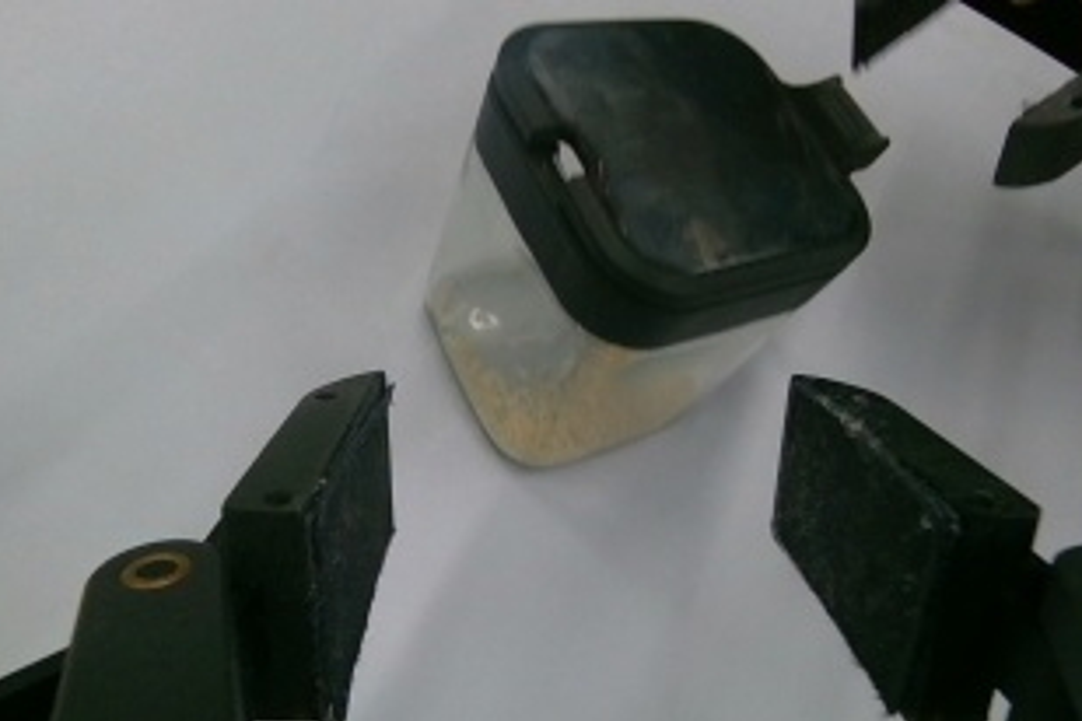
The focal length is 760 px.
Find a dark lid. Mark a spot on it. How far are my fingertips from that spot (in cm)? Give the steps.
Where the fingertips would meet: at (579, 433), depth ≈ 11.2 cm
Dark lid: at (695, 218), depth ≈ 15.7 cm
Ahead = object depth - fingertip depth = 15.7 - 11.2 = 4.5 cm
Right of the fingertips ≈ 2.8 cm
Down from the fingertips ≈ -4.4 cm
Straight-line distance = sqrt(ahead^2 + right^2 + down^2) = sqrt(4.5^2 + 2.8^2 + (-4.4)^2) = 6.9 cm
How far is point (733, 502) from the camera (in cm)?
23.0
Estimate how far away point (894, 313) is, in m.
0.29
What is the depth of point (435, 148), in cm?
26.0
